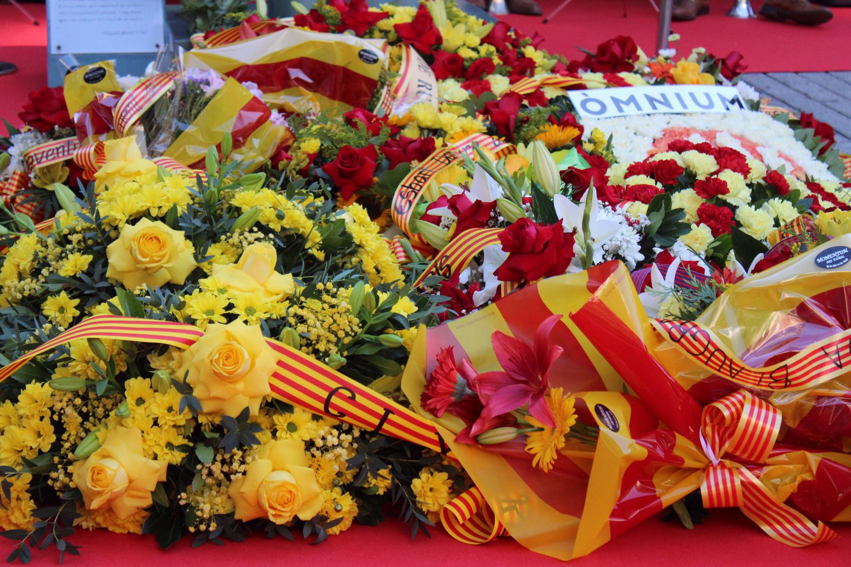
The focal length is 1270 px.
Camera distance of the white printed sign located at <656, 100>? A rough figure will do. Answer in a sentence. From where the picture was taken, the white printed sign located at <656, 100> is about 2.4 m away.
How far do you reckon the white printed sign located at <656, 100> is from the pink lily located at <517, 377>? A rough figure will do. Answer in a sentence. The actual distance between the white printed sign located at <656, 100> and the pink lily located at <517, 377> is close to 1.3 m.
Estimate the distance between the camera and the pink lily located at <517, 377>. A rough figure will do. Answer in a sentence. The camera's distance to the pink lily located at <517, 377> comes out to 1.3 m.
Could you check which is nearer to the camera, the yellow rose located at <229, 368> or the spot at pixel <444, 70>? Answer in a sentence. Checking the yellow rose located at <229, 368> against the spot at pixel <444, 70>, the one with less depth is the yellow rose located at <229, 368>.
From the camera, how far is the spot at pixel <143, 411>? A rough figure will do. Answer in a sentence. From where the picture was taken, the spot at pixel <143, 411> is about 1.3 m away.
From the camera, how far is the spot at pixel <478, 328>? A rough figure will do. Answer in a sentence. In this image, the depth of the spot at pixel <478, 328> is roughly 1.4 m.
